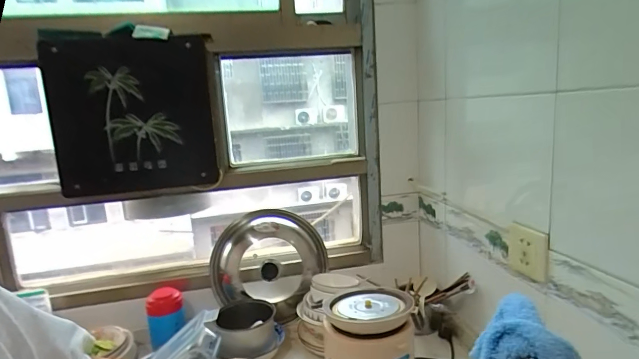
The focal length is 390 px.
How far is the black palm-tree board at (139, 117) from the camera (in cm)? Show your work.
Opposite edges: (48, 116), (212, 116)
True size ≈ 36.7 cm
Size in pixels = 212 - 48 = 164 px
Depth = focal length * true size / size in pixels = 390 * 36.7 / 164 = 87.3 cm
